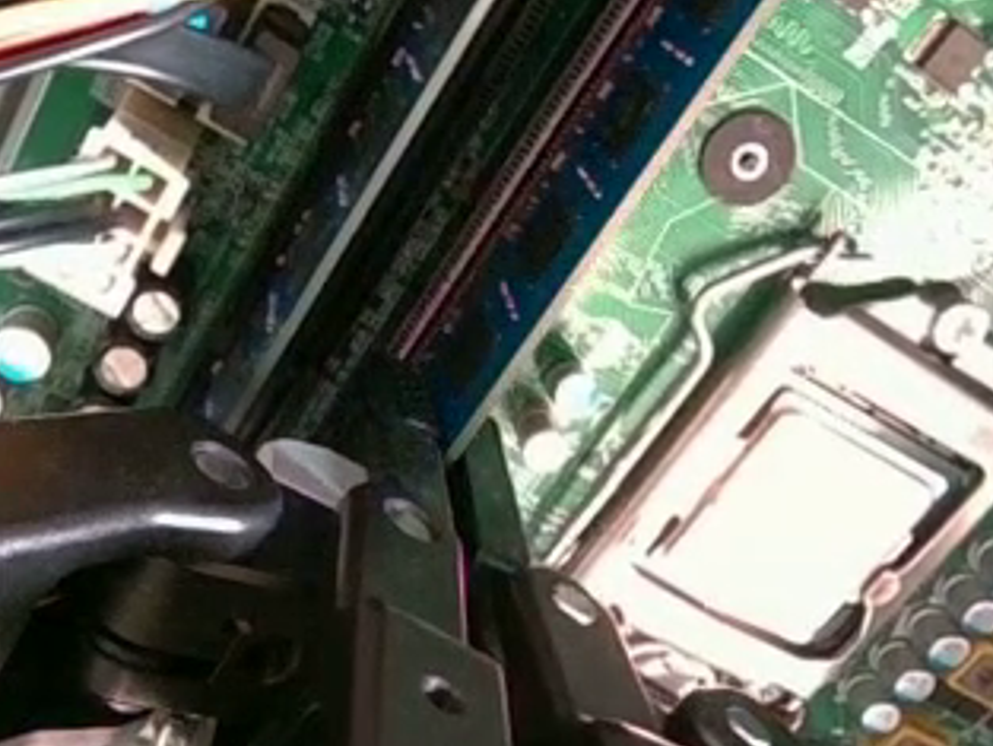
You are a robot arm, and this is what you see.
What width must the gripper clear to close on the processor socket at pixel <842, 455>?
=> About 5.6 centimeters
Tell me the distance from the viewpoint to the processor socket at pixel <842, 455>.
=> About 17.3 centimeters
